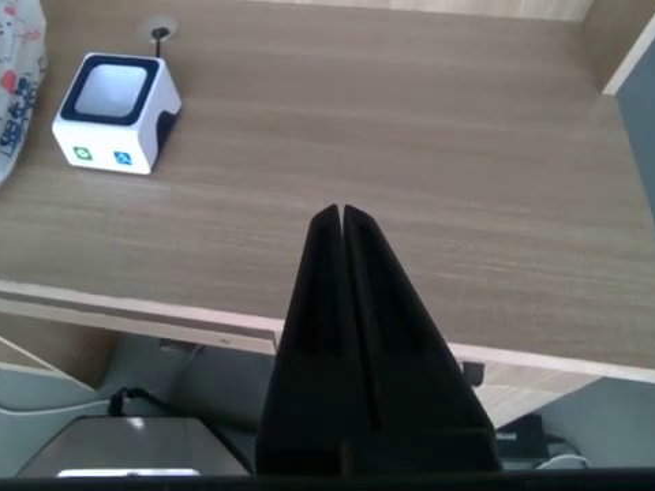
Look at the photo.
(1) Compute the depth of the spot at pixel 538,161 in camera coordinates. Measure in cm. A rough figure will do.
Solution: 50 cm
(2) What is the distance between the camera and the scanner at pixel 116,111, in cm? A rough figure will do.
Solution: 44 cm
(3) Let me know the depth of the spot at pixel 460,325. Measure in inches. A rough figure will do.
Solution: 16 in
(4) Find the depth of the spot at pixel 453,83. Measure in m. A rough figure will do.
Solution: 0.56 m
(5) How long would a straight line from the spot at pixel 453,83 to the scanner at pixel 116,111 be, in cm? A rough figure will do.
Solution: 40 cm
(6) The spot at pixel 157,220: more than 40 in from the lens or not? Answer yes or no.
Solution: no
